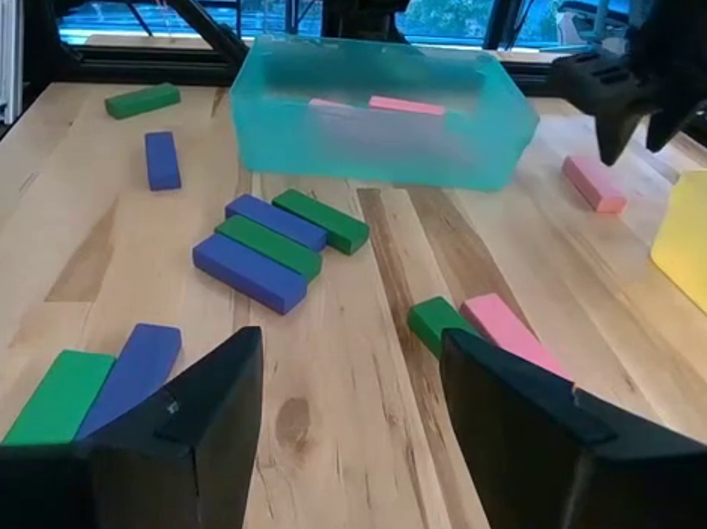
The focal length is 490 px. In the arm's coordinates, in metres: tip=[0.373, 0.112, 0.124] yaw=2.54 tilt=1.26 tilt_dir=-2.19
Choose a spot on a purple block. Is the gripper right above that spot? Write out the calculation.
Purple block: at (106, 386)
Where the gripper would land: below the image
Offset right in the image ≈ -0.107 m
Offset up in the image ≈ 0.072 m
Image right, in the arm's axes = (cos(yaw), sin(yaw)) = (cos(2.54), sin(2.54)) = (-0.824, 0.566)
Image up, in the arm's axes = (-sin(yaw), cos(yaw)) = (-0.566, -0.824)
Move = offset right × image right + offset up × image up = -0.107 × (-0.824, 0.566) + 0.072 × (-0.566, -0.824) = (0.047, -0.120) m
Goal = tip + move = (0.373, 0.112) + (0.047, -0.120) = (0.420, -0.008) m
Distance to move = √(0.047² + (-0.120)²) = 0.129 m
Lined up (within 0.02 m)? 0.129 ≥ 0.02, so no
